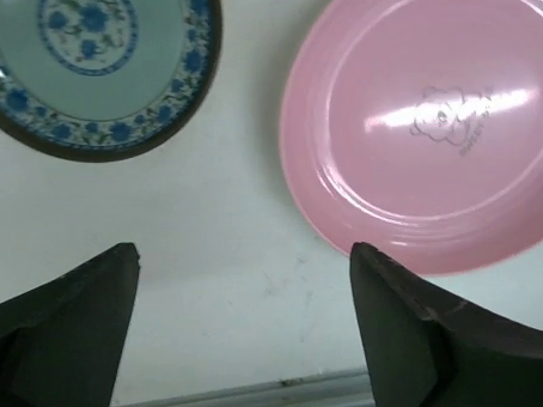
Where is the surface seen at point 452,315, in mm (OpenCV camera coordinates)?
(33, 20, 85)

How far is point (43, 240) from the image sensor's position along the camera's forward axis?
31.4 centimetres

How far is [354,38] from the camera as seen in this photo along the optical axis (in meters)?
0.260

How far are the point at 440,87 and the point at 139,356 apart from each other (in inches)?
11.40

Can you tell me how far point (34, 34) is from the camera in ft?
0.815

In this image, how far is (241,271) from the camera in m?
0.332

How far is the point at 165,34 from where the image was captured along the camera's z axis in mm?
252

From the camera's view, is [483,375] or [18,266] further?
[18,266]

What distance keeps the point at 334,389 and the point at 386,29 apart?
11.10 inches

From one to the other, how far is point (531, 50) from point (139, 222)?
259mm

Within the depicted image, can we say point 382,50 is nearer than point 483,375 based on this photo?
No

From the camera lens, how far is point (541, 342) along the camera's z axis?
0.221 feet

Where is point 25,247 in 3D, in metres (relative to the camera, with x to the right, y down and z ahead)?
(-0.169, 0.030, 0.316)

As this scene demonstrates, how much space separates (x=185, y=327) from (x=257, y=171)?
13.8 centimetres

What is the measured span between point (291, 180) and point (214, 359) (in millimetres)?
178

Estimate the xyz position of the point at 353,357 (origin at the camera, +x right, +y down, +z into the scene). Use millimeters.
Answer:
(65, 122, 372)

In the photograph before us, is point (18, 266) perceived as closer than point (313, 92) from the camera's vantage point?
No

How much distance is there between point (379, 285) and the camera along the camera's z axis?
11.4 centimetres

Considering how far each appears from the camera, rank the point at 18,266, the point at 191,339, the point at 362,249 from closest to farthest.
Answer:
the point at 362,249 → the point at 18,266 → the point at 191,339

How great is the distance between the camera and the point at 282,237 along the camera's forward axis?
1.053 feet

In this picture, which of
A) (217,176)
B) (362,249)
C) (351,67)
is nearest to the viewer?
(362,249)

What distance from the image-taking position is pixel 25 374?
0.260 feet

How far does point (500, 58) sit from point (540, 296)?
0.188 m
